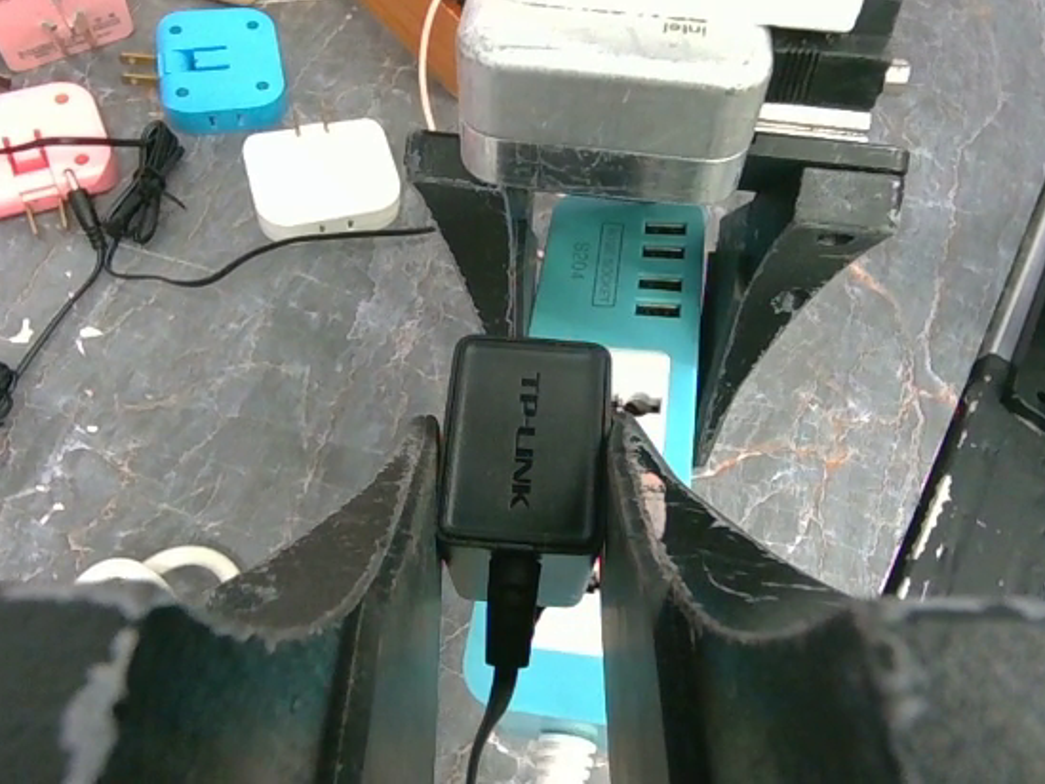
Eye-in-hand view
If someone meant to list the blue plug at column 221, row 80 and the teal power strip from right to left but mistakenly went left to right, which would they name first, the blue plug at column 221, row 80 or the teal power strip?
(1) the blue plug
(2) the teal power strip
(1) the blue plug
From this camera angle, which side of the teal power strip should you avoid searching to find the white plug at column 322, row 170: left or right?
(1) left
(2) right
(2) right
Because of the blue plug at column 221, row 80, which side of the frame is the safe lane, right or left?
(1) right
(2) left
(1) right
After trading the spots of the white plug at column 322, row 170 and the pink plug at column 2, row 185, which way would the pink plug at column 2, row 185 have moved in the picture, right or left?
(1) left
(2) right
(2) right
In a top-to-bottom list of what's in the photo, would the teal power strip be placed ahead of the blue plug at column 221, row 80?
(1) yes
(2) no
(2) no
